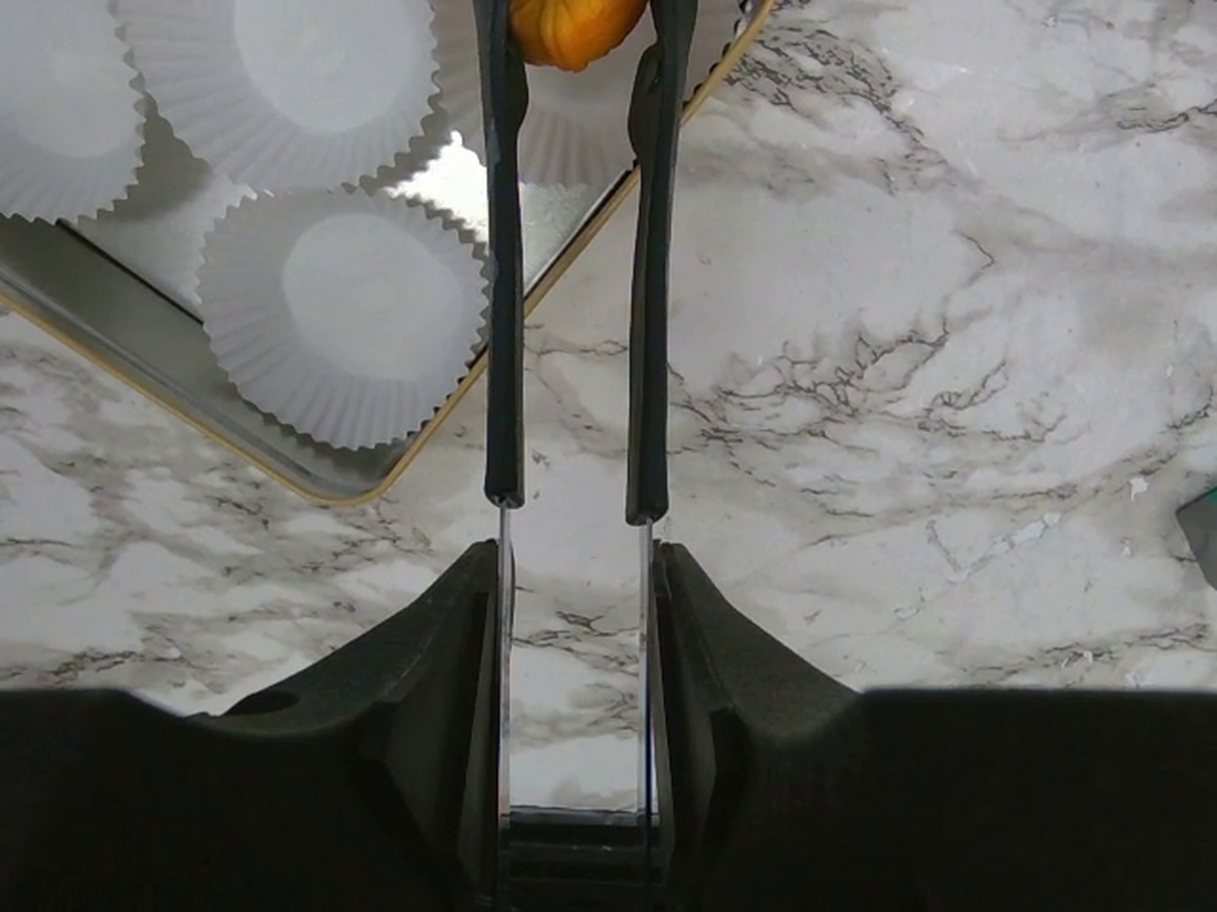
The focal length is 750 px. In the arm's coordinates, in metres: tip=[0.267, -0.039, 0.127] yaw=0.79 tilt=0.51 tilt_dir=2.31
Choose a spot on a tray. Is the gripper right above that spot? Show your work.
Tray: pixel (90, 285)
Going straight down, the gripper lands at: (584, 402)
Error right in the picture ~ -0.142 m
Error up in the picture ~ 0.044 m
Picture right, in the arm's axes = (cos(yaw), sin(yaw)) = (cos(0.79), sin(0.79)) = (0.704, 0.710)
Picture up, in the arm's axes = (-sin(yaw), cos(yaw)) = (-0.710, 0.704)
Move = error right * picture right + error up * picture up = -0.142 * (0.704, 0.710) + 0.044 * (-0.710, 0.704) = (-0.131, -0.070) m
Goal = tip + move = (0.267, -0.039) + (-0.131, -0.070) = (0.136, -0.109) m
Length of the move = sqrt((-0.131)**2 + (-0.070)**2) = 0.149 m
Lined up (within 0.02 m)? 0.149 >= 0.02, so no
